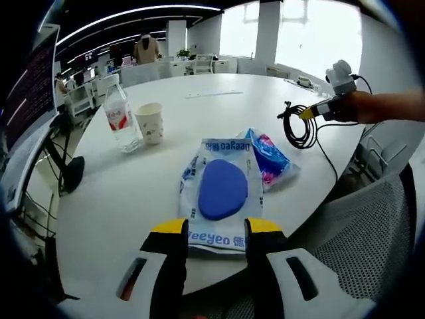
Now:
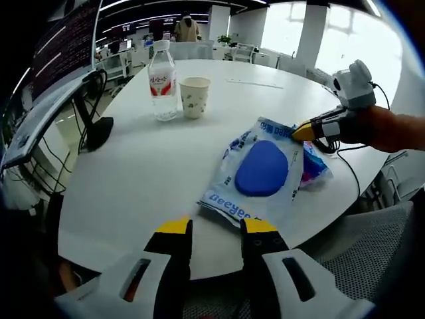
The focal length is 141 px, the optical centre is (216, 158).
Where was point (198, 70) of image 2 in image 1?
[158, 91]
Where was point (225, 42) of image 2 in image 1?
[184, 56]
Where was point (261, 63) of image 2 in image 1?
[222, 70]
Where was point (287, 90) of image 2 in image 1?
[248, 92]
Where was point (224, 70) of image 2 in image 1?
[183, 86]
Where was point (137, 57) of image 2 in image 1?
[102, 85]
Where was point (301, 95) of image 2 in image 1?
[262, 94]
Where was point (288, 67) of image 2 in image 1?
[248, 69]
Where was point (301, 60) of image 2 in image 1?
[260, 59]
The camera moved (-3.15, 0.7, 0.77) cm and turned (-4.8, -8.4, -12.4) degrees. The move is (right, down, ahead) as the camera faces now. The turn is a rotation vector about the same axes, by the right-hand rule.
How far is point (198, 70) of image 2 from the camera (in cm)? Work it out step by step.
Same point in image 1: (158, 91)
Lens distortion: too large to triangulate
Depth ≈ 62.0 cm
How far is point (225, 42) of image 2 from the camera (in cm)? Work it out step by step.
Same point in image 1: (184, 56)
Lens distortion: too large to triangulate
Depth ≈ 263.6 cm
